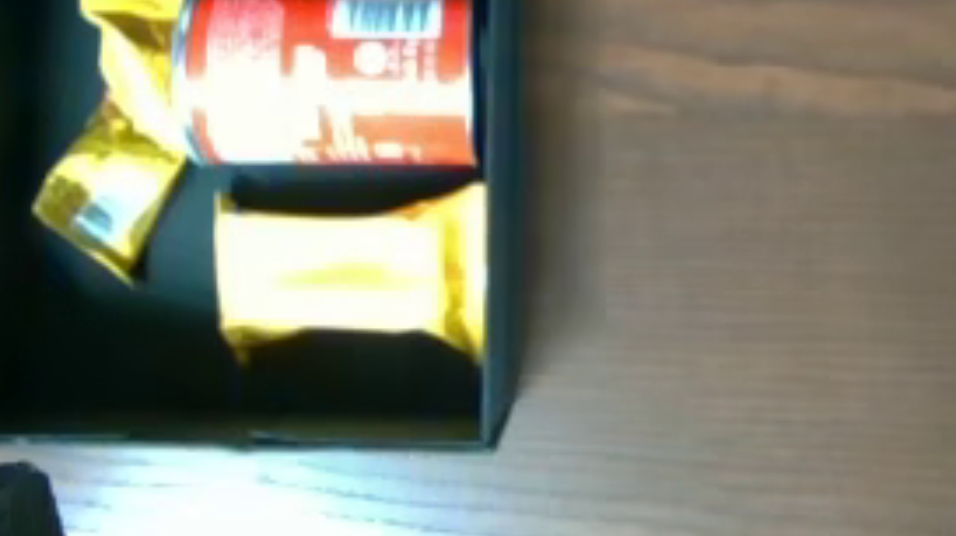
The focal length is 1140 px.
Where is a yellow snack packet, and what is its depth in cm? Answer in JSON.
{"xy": [376, 275], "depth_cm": 41.0}
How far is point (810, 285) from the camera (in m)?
0.447
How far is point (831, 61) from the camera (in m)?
0.454
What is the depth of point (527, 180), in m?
0.450
